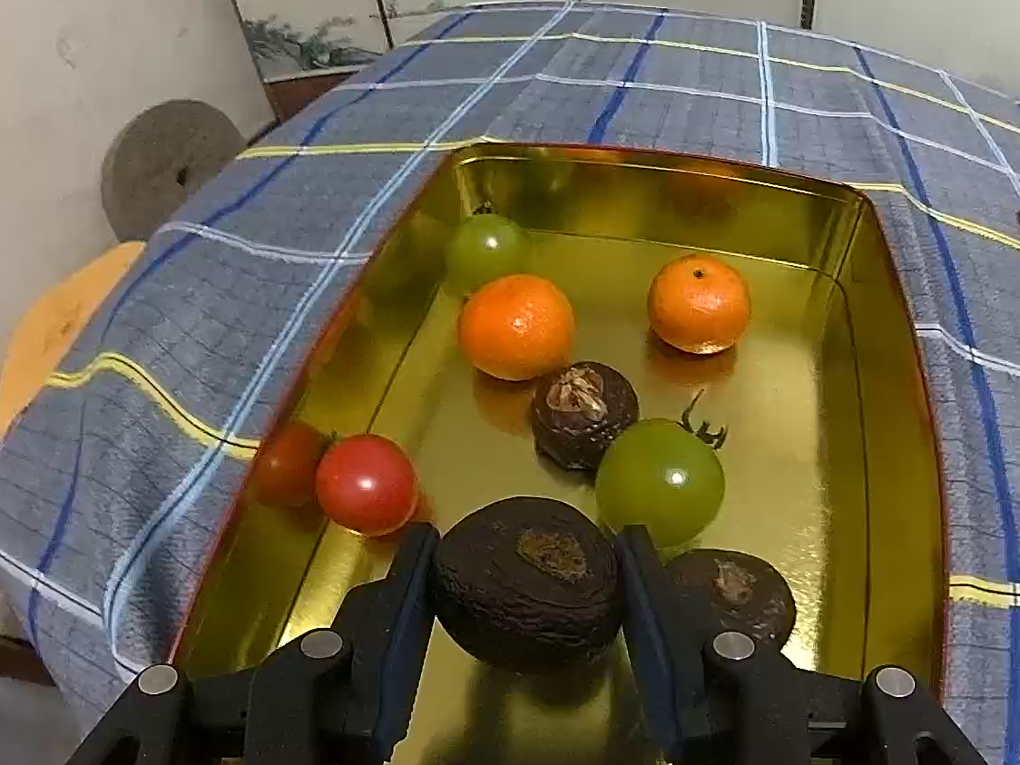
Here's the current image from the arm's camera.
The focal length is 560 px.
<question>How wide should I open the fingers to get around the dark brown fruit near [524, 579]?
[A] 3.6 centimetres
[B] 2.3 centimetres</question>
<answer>A</answer>
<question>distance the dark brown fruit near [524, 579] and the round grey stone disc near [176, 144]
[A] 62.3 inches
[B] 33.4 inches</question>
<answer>A</answer>
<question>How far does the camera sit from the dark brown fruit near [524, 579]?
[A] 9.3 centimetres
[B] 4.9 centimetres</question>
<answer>A</answer>
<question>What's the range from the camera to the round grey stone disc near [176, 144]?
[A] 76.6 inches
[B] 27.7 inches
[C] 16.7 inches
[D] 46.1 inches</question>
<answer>D</answer>
